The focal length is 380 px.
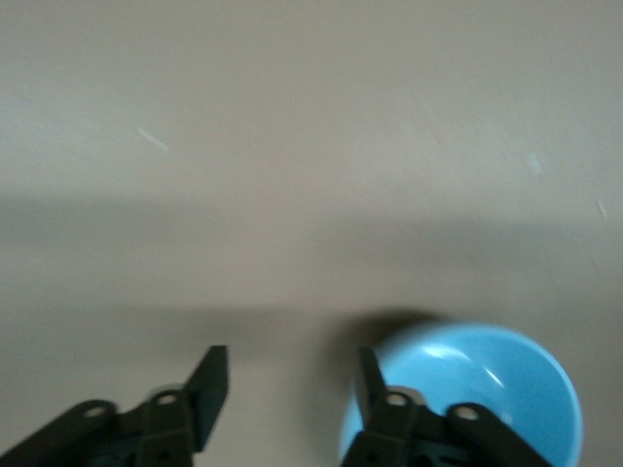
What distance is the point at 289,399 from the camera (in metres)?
0.249

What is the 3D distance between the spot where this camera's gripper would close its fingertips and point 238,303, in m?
0.085

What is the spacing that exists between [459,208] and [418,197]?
0.029 m

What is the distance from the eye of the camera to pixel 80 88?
0.214 meters

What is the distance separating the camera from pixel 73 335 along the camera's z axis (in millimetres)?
232

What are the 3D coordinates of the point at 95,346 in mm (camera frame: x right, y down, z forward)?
(-137, 68, 234)

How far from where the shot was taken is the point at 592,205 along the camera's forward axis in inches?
9.73

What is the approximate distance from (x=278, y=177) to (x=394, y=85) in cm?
8.9

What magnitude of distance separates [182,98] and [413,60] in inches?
5.47

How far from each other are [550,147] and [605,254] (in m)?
0.084

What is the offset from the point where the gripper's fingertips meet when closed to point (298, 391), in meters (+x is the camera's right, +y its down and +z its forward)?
(0.000, 0.040, 0.085)

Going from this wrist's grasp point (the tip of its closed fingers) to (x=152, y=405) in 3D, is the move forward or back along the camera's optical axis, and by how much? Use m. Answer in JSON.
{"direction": "back", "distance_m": 0.051}

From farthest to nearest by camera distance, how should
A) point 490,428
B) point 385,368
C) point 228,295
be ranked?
point 228,295 → point 385,368 → point 490,428

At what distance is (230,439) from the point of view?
0.250 metres

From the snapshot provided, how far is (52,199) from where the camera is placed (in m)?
0.221

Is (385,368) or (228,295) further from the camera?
(228,295)

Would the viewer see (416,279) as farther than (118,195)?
Yes

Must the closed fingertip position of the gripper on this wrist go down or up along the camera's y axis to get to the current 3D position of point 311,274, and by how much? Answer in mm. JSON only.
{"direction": "up", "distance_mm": 39}

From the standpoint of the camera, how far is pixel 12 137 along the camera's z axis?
0.215m

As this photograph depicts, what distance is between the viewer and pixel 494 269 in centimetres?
24.7

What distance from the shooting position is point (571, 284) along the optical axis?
9.98 inches

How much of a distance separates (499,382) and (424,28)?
0.225 m

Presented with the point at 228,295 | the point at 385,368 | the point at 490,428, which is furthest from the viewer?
the point at 228,295

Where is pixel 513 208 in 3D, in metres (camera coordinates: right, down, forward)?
(0.129, -0.019, 0.243)

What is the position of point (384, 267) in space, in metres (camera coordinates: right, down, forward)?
(0.044, 0.019, 0.241)

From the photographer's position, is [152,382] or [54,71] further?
[152,382]

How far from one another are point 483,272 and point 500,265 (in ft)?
0.042
